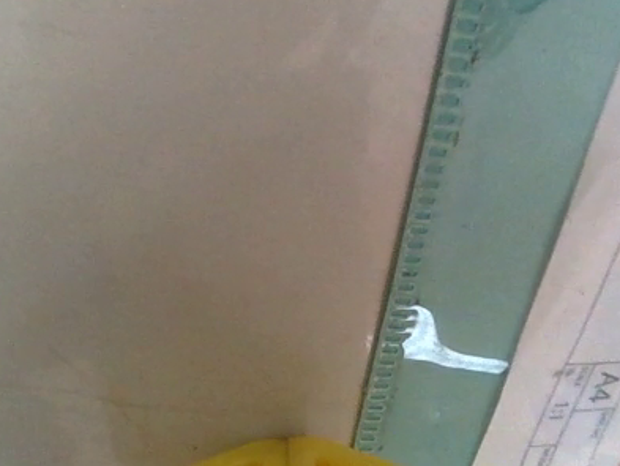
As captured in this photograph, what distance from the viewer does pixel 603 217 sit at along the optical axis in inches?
3.09

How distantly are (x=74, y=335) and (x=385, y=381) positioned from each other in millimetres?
40

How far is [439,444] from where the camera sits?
0.092 metres

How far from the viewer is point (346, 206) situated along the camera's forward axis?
0.233 ft

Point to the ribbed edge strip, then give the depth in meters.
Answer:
(425, 233), 0.074 meters

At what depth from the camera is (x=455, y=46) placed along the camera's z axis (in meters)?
0.065

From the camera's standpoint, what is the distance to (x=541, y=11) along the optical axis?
65 millimetres

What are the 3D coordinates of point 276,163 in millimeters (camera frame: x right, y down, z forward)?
(-4, -7, 67)

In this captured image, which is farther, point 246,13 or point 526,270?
point 526,270

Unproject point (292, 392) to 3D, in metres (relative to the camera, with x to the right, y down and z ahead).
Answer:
(-0.002, 0.021, 0.083)

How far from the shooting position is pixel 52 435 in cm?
7.9

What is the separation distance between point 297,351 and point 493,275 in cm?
2.7

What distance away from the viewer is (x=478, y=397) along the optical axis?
89 mm

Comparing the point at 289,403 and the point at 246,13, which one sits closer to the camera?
the point at 246,13

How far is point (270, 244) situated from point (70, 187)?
0.023 meters

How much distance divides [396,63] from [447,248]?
2.4 centimetres

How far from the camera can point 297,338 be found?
3.09 inches
